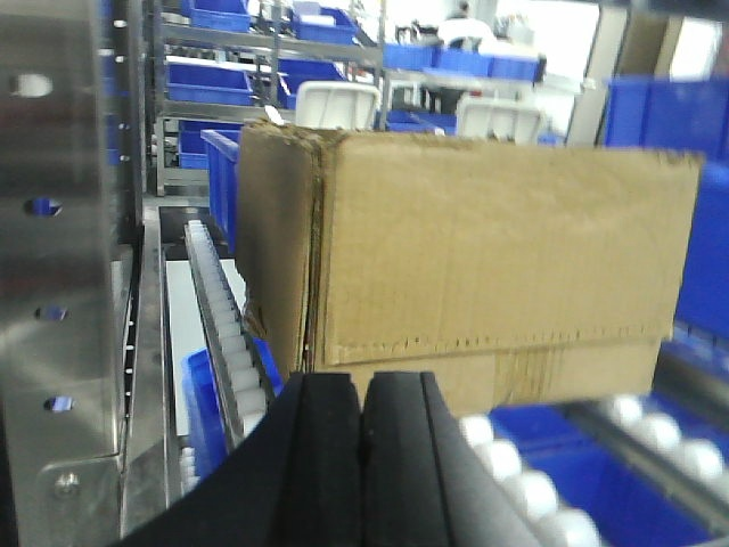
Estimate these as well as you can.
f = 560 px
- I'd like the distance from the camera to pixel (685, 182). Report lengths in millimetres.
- Approximately 407 millimetres.
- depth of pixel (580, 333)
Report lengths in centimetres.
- Depth: 40.5 centimetres.
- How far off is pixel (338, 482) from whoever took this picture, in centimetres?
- About 8.0 centimetres.
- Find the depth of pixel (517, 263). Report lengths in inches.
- Somewhere near 14.8 inches.
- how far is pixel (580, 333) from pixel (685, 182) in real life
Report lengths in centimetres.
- Estimated: 13.2 centimetres.
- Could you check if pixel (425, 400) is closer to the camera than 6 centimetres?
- nope
